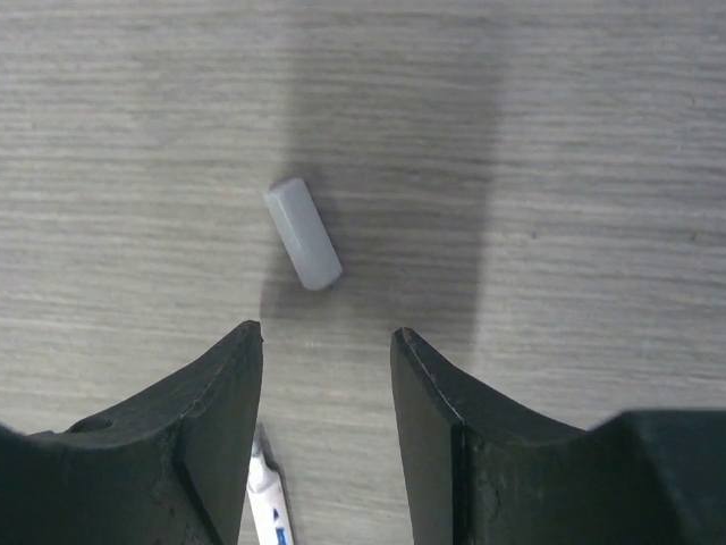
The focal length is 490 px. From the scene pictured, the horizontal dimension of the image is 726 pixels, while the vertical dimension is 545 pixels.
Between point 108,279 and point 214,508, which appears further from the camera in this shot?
point 108,279

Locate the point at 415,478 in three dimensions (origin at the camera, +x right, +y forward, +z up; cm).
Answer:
(1.1, 10.4, -4.4)

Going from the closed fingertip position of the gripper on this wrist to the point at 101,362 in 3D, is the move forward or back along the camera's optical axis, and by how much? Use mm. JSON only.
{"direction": "forward", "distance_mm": 22}

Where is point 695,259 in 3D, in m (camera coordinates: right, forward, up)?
(0.093, 0.142, 0.004)

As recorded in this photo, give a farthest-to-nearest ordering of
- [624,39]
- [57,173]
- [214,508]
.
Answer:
[57,173], [624,39], [214,508]

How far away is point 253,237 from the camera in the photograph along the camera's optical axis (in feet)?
0.49

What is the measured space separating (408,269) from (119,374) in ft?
0.36

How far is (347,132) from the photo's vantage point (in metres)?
0.14

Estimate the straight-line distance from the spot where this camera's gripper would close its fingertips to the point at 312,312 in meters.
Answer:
0.01

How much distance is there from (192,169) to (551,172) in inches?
4.00

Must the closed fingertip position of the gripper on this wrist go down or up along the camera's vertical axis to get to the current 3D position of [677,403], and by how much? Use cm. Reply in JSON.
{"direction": "down", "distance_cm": 2.2}

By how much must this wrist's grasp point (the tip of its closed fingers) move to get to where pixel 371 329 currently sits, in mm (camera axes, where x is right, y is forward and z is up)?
(14, 9, 2)

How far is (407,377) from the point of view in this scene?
112mm

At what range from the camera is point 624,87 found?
0.13 metres

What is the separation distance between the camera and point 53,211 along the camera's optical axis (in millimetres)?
150

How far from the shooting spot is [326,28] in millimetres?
126

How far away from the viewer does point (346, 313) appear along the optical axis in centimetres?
15.6

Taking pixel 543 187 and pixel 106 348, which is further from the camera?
pixel 106 348

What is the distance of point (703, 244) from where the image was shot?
0.14m

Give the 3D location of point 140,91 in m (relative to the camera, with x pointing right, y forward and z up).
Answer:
(-0.063, 0.135, 0.051)

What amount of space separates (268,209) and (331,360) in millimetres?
54

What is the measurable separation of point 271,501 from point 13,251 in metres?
0.13

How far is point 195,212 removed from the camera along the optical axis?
14.7 cm

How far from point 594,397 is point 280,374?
4.04 inches

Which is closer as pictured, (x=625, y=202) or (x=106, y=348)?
(x=625, y=202)

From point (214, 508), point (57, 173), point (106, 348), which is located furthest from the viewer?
point (106, 348)

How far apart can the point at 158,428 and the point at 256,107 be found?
9.4cm
